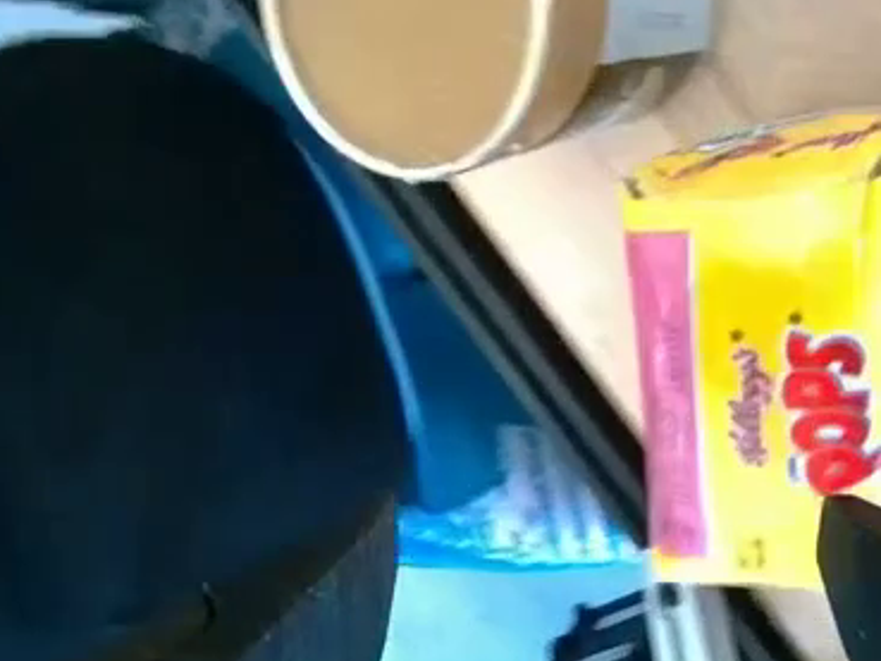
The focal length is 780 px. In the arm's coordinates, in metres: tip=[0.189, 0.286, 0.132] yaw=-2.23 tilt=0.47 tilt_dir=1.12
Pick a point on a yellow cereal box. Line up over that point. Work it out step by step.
Yellow cereal box: pixel (786, 366)
Going straight down, the gripper lands at: (723, 380)
Offset right in the picture ≈ 0.011 m
Offset up in the picture ≈ 0.005 m
Picture right, in the arm's axes = (cos(yaw), sin(yaw)) = (cos(-2.23), sin(-2.23)) = (-0.612, -0.790)
Picture up, in the arm's axes = (-sin(yaw), cos(yaw)) = (0.790, -0.612)
Move = offset right * picture right + offset up * picture up = 0.011 * (-0.612, -0.790) + 0.005 * (0.790, -0.612) = (-0.003, -0.012) m
New position = tip + move = (0.189, 0.286) + (-0.003, -0.012) = (0.186, 0.274) m
Length of the move = sqrt((-0.003)^2 + (-0.012)^2) = 0.012 m
Already lined up (within 0.02 m)? 0.012 < 0.02, so yes
